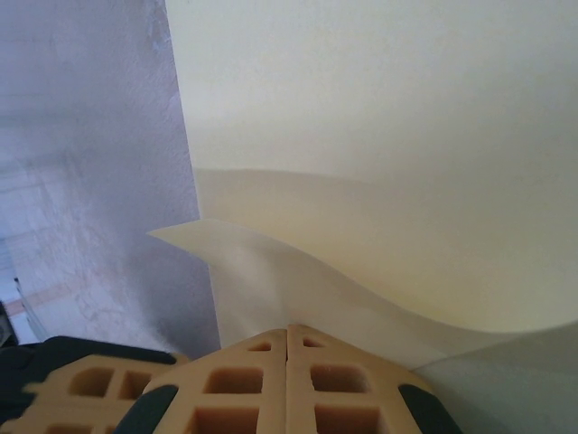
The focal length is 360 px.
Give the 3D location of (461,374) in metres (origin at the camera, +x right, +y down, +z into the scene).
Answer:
(0.031, 0.029, 0.063)

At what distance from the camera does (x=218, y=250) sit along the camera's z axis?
10.8cm

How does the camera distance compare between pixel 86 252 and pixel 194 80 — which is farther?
pixel 86 252

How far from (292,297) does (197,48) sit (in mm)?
67

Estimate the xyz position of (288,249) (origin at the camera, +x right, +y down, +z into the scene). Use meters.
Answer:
(0.000, 0.008, 0.085)

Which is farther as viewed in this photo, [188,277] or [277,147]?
[188,277]

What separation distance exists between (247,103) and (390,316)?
56 millimetres

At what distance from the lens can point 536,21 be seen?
43 mm

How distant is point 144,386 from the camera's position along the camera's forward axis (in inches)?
4.32

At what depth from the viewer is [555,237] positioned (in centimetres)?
4.8

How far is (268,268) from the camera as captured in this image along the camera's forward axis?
93 mm

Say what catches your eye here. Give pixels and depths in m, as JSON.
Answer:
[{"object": "sheet", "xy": [298, 271], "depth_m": 0.085}]

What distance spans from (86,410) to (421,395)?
84mm

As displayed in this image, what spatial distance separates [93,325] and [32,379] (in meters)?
0.18

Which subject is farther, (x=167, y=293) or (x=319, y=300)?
(x=167, y=293)

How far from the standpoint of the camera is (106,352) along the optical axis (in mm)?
112

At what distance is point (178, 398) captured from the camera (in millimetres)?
60

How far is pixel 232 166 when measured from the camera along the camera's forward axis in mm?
92
